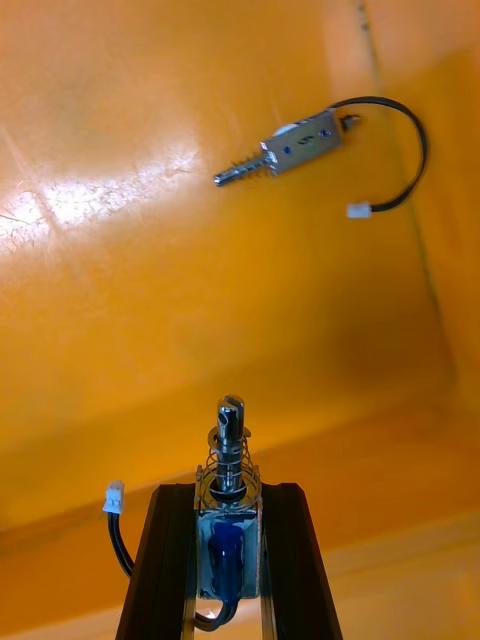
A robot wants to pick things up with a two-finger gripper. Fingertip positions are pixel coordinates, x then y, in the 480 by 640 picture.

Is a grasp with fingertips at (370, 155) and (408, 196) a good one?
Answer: No

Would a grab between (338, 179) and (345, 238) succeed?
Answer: Yes

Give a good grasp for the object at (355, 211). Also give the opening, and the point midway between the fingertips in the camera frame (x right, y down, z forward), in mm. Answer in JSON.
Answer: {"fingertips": [[336, 189], [374, 229]], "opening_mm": 25, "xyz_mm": [54, -44, 171]}

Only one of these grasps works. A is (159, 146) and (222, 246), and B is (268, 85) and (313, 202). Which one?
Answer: B

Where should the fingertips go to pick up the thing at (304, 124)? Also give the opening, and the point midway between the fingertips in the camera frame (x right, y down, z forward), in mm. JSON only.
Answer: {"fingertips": [[257, 109], [288, 197]], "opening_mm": 37, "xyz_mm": [18, -65, 164]}

